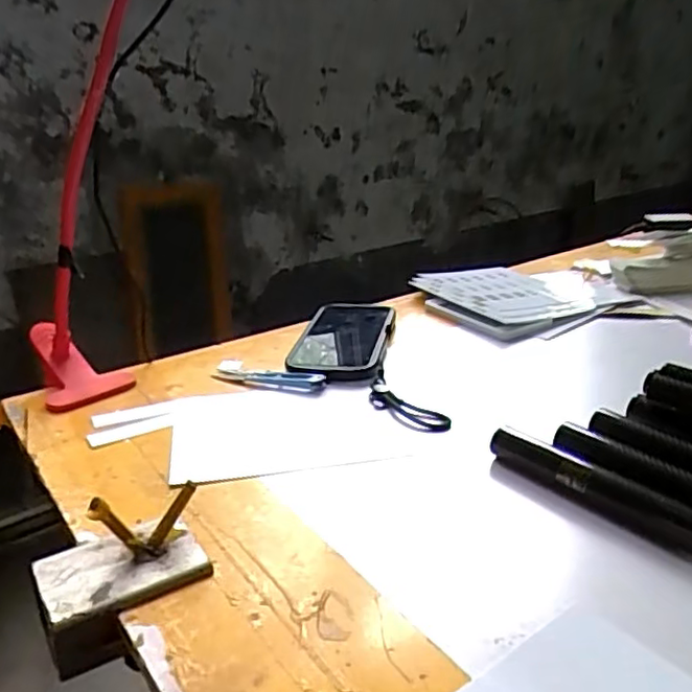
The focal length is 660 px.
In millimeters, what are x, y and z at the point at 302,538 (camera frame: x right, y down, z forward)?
(-25, 109, 375)

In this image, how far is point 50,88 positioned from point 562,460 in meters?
1.318

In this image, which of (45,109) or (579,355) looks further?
(45,109)

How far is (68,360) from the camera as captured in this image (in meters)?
0.576

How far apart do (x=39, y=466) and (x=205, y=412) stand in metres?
0.131

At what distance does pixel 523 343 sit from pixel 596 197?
6.516ft

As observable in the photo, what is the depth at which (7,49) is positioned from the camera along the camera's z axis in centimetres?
127.9

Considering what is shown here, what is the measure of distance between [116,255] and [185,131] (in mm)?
417

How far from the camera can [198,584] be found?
1.130 ft

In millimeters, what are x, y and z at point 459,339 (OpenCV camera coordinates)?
(113, -7, 660)

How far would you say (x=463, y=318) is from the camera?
2.216 feet

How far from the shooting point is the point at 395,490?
45.2cm

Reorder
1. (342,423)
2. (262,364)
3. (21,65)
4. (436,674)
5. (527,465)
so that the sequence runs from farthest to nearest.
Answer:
1. (21,65)
2. (262,364)
3. (342,423)
4. (527,465)
5. (436,674)

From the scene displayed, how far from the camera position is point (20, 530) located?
140.3 centimetres

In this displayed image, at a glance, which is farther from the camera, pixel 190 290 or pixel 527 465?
pixel 190 290

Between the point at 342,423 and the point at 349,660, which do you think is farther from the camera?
the point at 342,423

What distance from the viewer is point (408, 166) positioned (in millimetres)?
1860

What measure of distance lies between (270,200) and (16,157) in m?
0.575

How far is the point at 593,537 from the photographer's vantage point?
1.249ft

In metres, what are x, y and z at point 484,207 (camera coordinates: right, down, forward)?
(0.418, -0.418, 2.000)

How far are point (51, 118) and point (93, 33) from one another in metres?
0.200

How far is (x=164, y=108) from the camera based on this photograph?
5.091ft

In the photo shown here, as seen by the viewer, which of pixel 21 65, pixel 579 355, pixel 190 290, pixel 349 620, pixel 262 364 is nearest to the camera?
pixel 349 620
